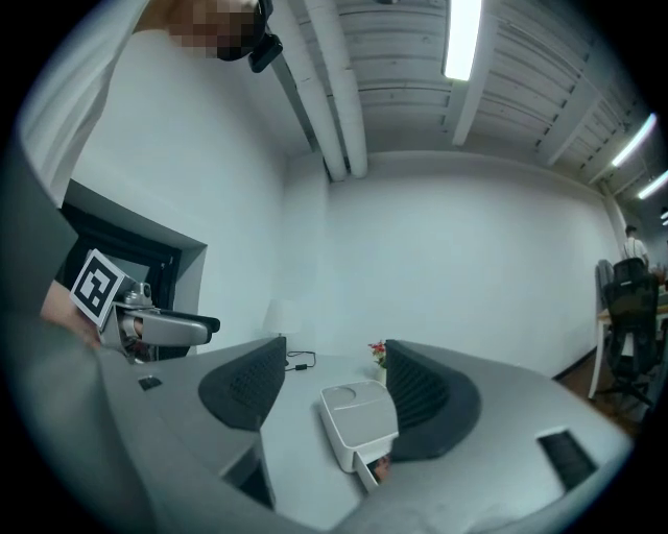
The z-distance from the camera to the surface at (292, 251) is 48.6 inches.
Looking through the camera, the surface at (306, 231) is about 49.6 inches away.
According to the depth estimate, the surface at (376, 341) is 44.4 inches from the camera.
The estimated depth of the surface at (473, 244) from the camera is 43.1 inches.
